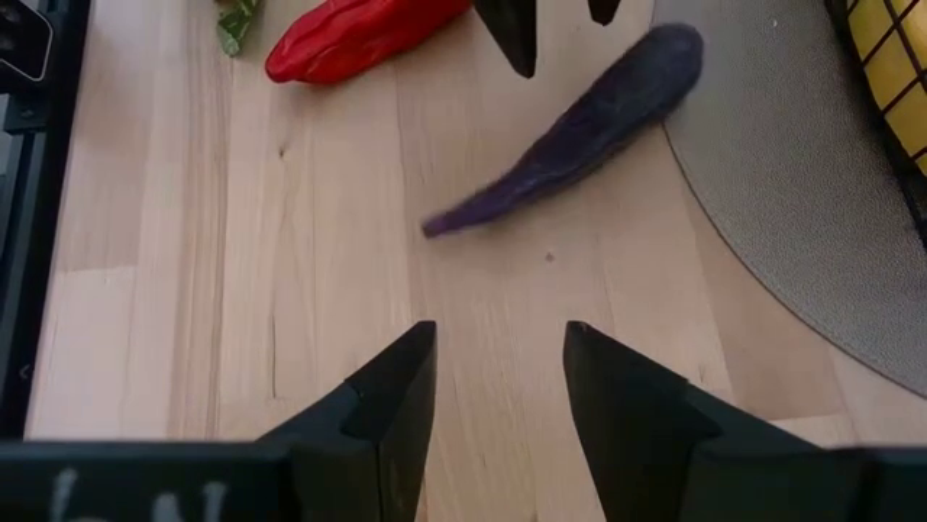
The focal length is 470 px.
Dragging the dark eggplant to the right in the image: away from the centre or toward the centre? away from the centre
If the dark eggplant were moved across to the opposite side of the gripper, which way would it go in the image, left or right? left
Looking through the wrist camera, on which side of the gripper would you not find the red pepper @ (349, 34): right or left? right
